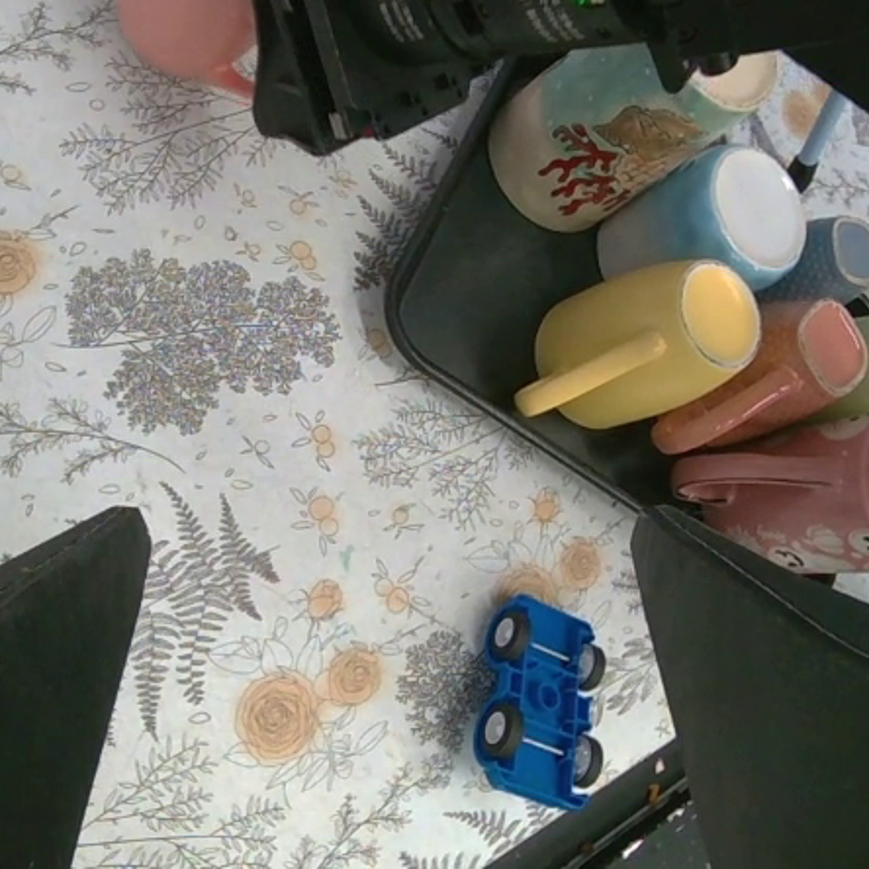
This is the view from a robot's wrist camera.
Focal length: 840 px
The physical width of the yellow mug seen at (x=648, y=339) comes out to 7.4 cm.
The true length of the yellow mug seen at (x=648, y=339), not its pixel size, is 11.7 cm.
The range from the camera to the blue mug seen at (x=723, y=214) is 44.7 cm.
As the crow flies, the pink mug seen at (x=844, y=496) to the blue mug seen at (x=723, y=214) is 16.0 cm.
